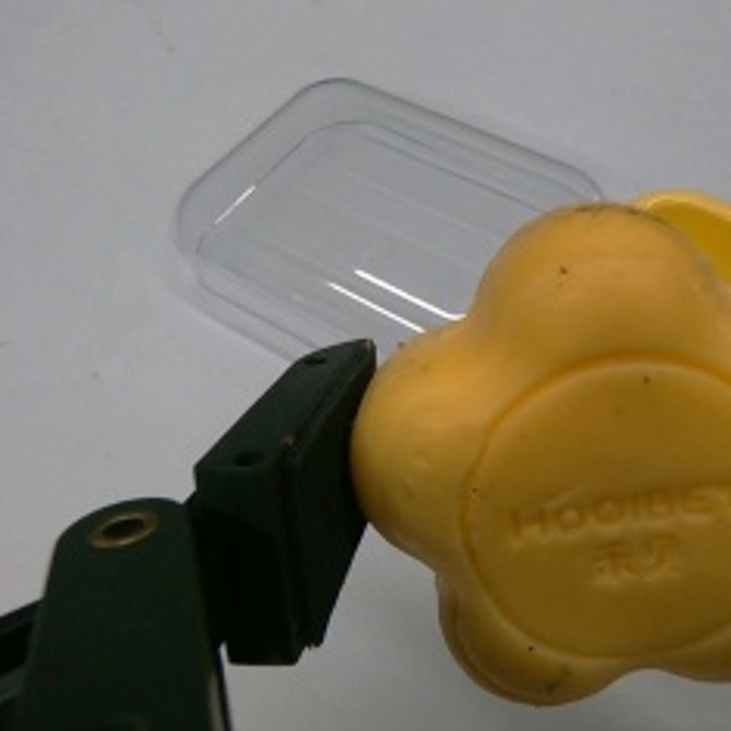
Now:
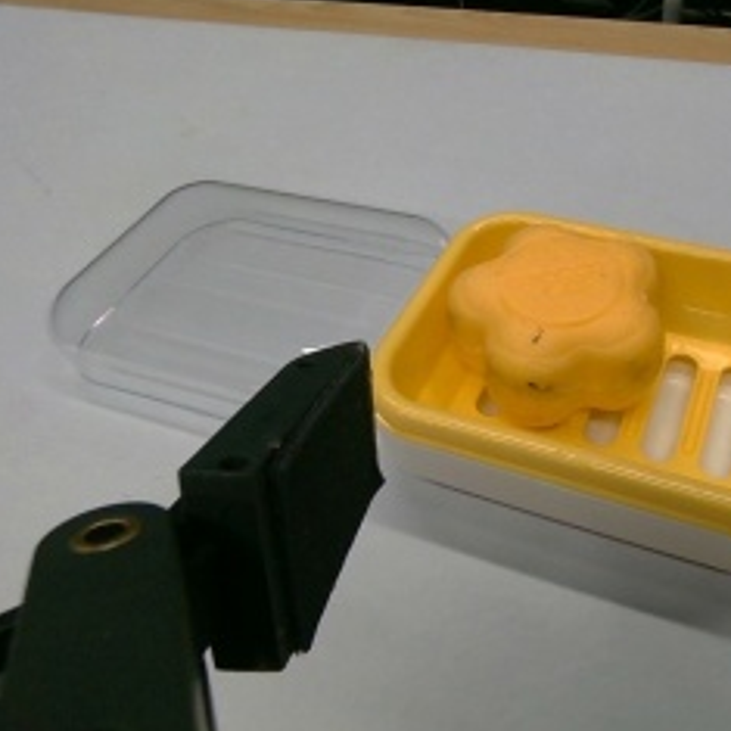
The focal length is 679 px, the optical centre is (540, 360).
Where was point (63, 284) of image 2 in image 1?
[185, 168]
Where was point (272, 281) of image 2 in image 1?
[400, 206]
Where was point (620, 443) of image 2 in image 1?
out of view
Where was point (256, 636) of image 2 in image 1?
on the gripper
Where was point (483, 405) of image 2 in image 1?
hidden
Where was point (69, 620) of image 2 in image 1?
on the gripper
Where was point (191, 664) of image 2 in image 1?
on the gripper
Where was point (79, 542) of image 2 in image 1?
on the gripper
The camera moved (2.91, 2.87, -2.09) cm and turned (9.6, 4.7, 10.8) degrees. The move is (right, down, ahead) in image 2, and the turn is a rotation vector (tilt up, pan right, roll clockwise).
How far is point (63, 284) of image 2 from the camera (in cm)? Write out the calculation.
In image 1: (185, 168)
Lens distortion: small
With the camera's turn undone = (185, 168) rotated by (-9.6, -4.7, -10.8) degrees = (101, 355)
Disparity in y = 355 - 284 = 71 px
Pixels from centre = 355 - 360 = -5 px
Depth = (focal length * move down - pixels from centre * move ahead) / disparity = (679 * 2.87 - (-5) * (-2.09)) / 71 = (1948.73 - 10.45) / 71 = 1938.28 / 71 = 27.3 cm
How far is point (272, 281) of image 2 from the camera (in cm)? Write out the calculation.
In image 1: (400, 206)
Lens distortion: small
With the camera's turn undone = (400, 206) rotated by (-9.6, -4.7, -10.8) degrees = (329, 354)
Disparity in y = 354 - 281 = 73 px
Pixels from centre = 354 - 360 = -6 px
Depth = (focal length * move down - pixels from centre * move ahead) / disparity = (679 * 2.87 - (-6) * (-2.09)) / 73 = (1948.73 - 12.54) / 73 = 1936.19 / 73 = 26.5 cm
